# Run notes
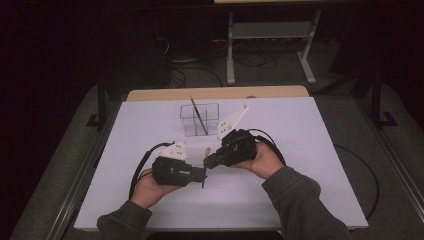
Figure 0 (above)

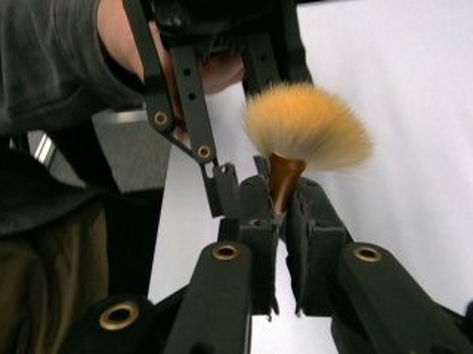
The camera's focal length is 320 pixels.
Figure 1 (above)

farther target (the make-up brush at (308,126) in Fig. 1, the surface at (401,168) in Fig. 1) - the surface at (401,168) in Fig. 1
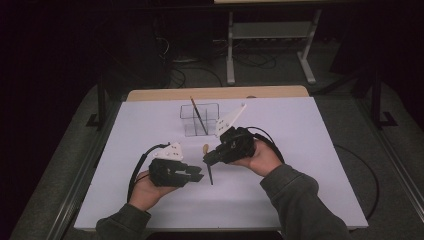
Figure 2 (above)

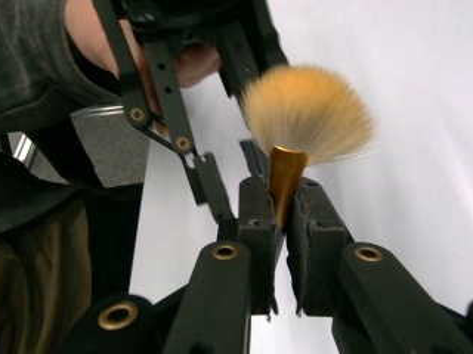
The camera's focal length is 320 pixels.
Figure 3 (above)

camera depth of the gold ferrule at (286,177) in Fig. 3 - 3.4in
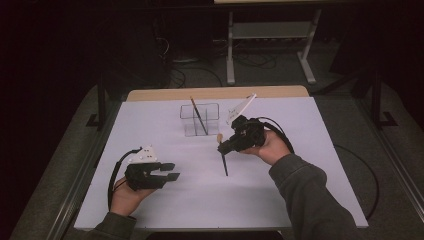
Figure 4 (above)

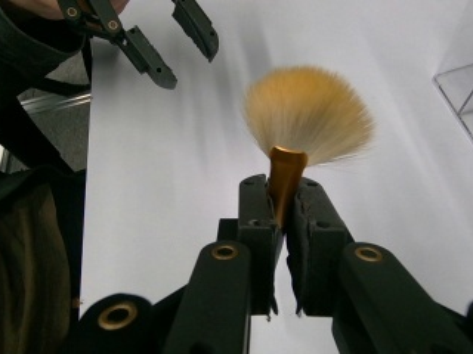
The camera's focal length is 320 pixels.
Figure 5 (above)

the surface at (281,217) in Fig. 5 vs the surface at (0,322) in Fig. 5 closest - the surface at (281,217) in Fig. 5
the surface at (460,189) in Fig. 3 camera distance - 9.7in
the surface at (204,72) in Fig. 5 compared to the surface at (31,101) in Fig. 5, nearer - the surface at (204,72) in Fig. 5
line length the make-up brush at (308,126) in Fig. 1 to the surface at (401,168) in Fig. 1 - 8.9in
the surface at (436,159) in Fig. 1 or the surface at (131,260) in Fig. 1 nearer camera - the surface at (436,159) in Fig. 1
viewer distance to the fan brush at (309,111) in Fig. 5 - 3.2in
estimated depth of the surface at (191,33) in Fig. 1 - 5.4in
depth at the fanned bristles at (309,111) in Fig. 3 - 3.1in
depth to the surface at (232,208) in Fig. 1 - 6.0in
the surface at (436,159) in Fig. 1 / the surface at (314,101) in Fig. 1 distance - 9.5in
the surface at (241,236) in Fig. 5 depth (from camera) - 3.0in
